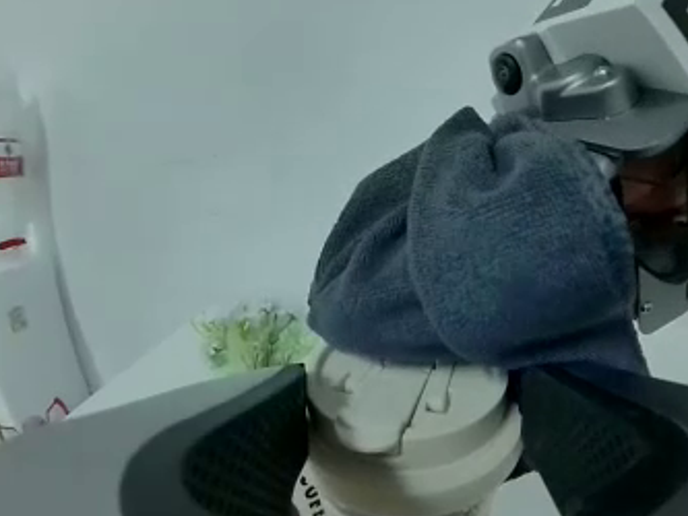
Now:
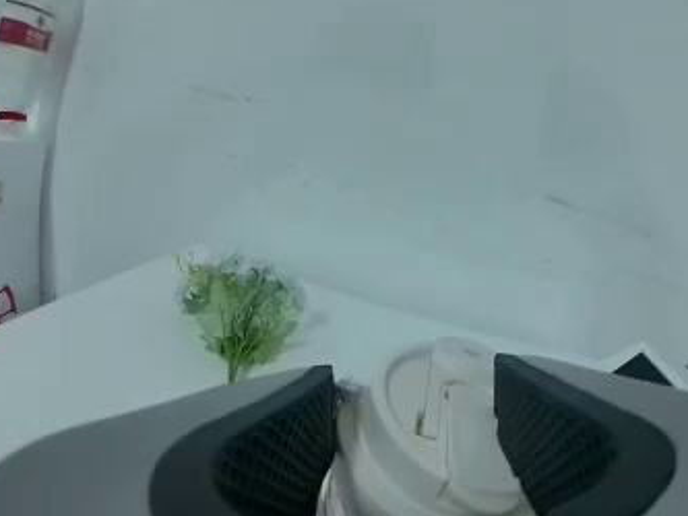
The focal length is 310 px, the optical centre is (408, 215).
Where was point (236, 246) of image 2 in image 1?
[241, 294]
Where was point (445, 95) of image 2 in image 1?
[392, 88]
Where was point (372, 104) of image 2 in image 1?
[327, 120]
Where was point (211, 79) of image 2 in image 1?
[175, 149]
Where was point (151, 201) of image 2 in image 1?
[160, 279]
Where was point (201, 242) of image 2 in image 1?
[212, 303]
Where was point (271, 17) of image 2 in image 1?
[209, 73]
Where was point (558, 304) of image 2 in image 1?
hidden
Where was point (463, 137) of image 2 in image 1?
[423, 120]
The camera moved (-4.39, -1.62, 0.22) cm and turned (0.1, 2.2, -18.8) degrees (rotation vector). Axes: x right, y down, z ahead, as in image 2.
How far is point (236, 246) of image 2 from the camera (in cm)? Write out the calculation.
In image 1: (241, 294)
Lens distortion: too large to triangulate
Estimated depth ≈ 62.2 cm
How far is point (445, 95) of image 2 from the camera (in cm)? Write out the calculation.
In image 1: (392, 88)
Lens distortion: small
With the camera's turn undone = (392, 88) rotated by (-0.1, -2.2, 18.8) degrees = (422, 88)
Shift in x = 422 − 445 = -23 px
Pixels from centre = 422 − 408 = 14 px
Depth = (focal length × move right − pixels from centre × move ahead) / shift = (310 × (-4.39) − 14 × 0.22) / (-23) = (-1360.9 − 3.08) / (-23) = -1363.98 / (-23) = 59.3 cm
